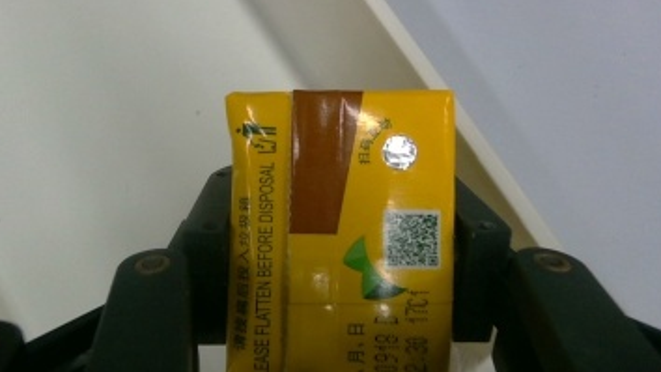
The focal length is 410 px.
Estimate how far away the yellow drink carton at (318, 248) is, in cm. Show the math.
Actual span ≈ 4.2 cm
Endpoints: (230, 248), (454, 248)
Apparent span = 454 - 230 = 224 px
Distance from the camera = focal length · actual span / apparent span = 410 · 4.2 / 224 = 7.7 cm
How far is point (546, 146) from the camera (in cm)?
18.7
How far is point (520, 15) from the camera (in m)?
0.194
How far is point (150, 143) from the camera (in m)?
0.193
